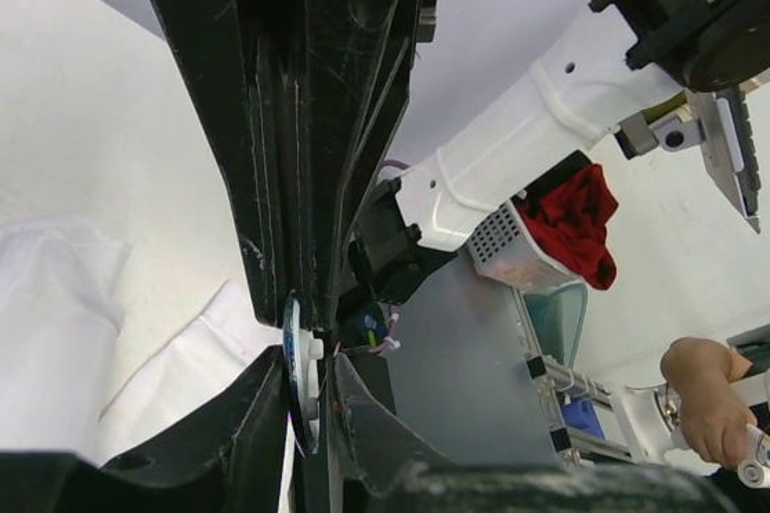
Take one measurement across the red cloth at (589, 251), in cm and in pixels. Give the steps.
True size ~ 18.1 cm
Edges: (559, 187), (607, 288)
Size in pixels = sqrt((607 - 559)**2 + (288 - 187)**2) = 112 px
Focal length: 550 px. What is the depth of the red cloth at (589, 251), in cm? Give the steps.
Depth = focal length * true size / size in pixels = 550 * 18.1 / 112 = 88.9 cm
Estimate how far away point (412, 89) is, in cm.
70.6
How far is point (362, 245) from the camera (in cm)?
47.8
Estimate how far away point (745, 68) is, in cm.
29.6
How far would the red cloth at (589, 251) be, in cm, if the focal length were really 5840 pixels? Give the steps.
Depth = focal length * true size / size in pixels = 5840 * 18.1 / 112 = 943.8 cm
